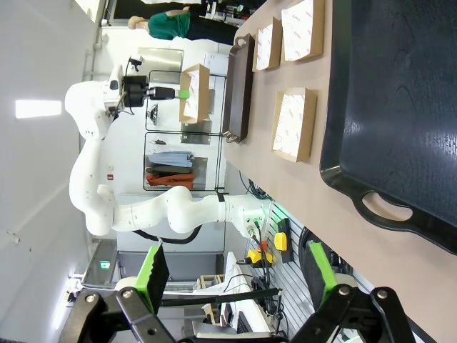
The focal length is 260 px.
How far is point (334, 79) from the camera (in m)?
0.366
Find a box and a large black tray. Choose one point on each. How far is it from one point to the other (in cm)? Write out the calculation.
Box: pixel (295, 103), depth ≈ 49.4 cm
Large black tray: pixel (390, 137), depth ≈ 28.0 cm
Difference across the image ≈ 12.2 cm
Depth difference = 49.4 − 28.0 = 21.4 cm
Straight-line distance = √(difference across the image² + depth difference²) = √(12.2² + 21.4²) = 24.6 cm
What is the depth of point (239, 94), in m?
0.937
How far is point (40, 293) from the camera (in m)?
2.050
